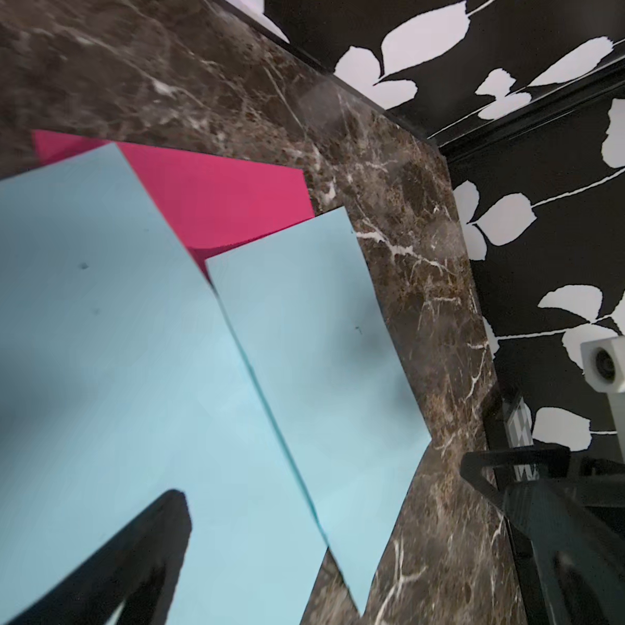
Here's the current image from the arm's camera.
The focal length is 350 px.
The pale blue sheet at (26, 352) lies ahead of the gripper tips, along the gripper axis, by 1 inch.
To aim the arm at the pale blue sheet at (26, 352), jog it 4 inches left and 1 inch up.
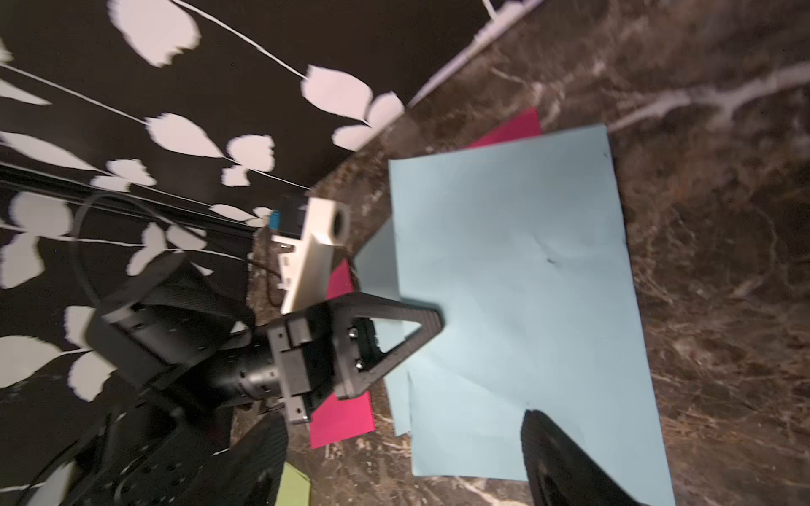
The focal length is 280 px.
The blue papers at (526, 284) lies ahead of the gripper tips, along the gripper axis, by 4 inches.
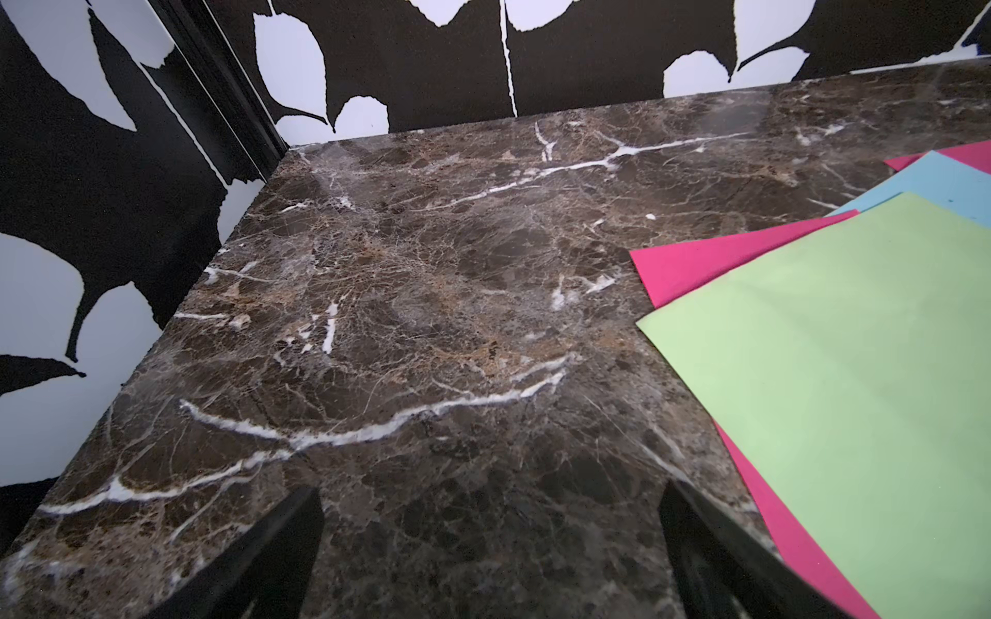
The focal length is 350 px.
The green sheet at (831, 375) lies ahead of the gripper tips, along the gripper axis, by 3 inches.
